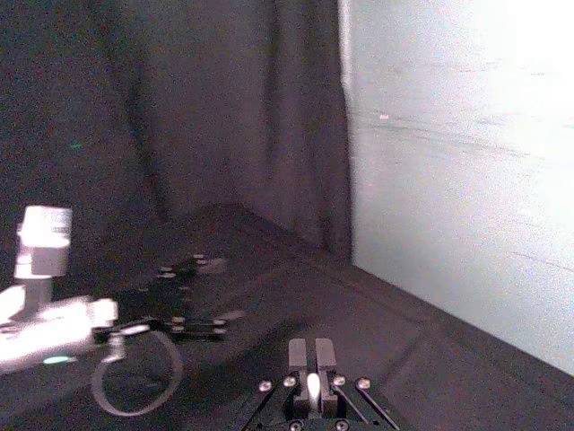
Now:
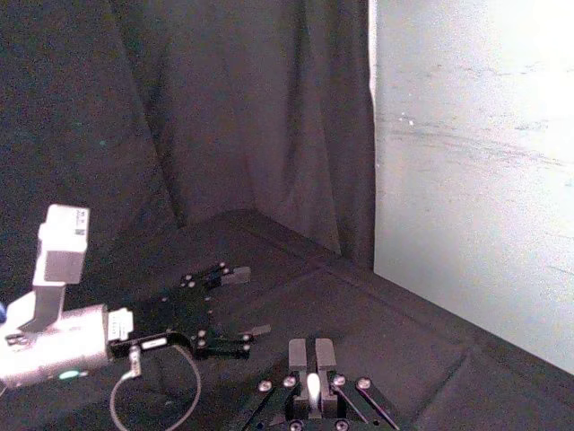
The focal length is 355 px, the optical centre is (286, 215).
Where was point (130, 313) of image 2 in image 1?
[112, 303]
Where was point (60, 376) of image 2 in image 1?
[48, 361]
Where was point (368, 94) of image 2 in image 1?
[341, 90]
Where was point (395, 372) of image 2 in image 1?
[360, 350]
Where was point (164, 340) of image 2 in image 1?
[145, 327]
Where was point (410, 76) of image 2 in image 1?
[381, 72]
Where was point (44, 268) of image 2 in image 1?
[30, 262]
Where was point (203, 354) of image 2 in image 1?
[179, 338]
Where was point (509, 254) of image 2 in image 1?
[475, 240]
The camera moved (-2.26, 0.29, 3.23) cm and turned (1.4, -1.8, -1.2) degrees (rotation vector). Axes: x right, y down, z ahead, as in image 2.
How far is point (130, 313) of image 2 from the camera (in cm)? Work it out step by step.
Match in image 1: (112, 303)
Lens distortion: small
Without the rotation = (112, 303) rotated by (-1.4, 1.8, 1.2) degrees = (123, 307)
Parallax in x = 123 − 130 = -7 px, too small to triangulate
Depth by eye ≈ 35.1 cm
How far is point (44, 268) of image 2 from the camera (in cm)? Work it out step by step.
Match in image 1: (30, 262)
Lens distortion: small
Without the rotation = (30, 262) rotated by (-1.4, 1.8, 1.2) degrees = (45, 265)
Parallax in y = 265 − 268 = -3 px, too small to triangulate
Depth by eye ≈ 23.5 cm
